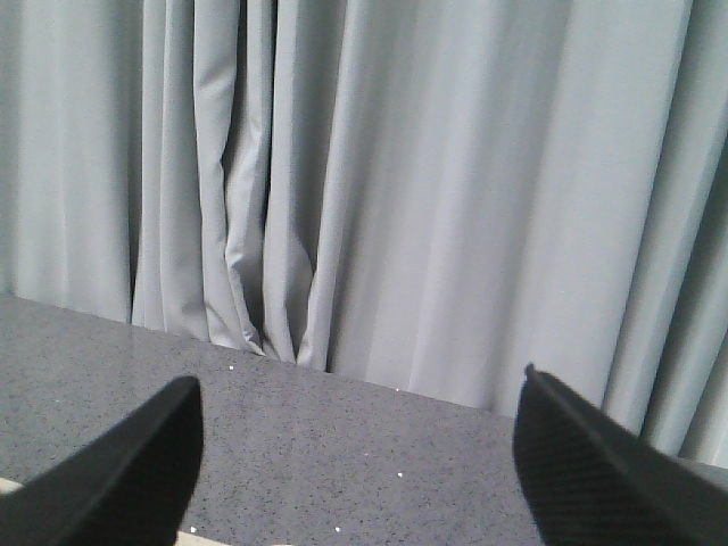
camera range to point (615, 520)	3.1 in
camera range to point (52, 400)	23.5 in
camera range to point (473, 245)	25.9 in
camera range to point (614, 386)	26.3 in
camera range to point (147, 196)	28.3 in
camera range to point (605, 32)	23.0 in
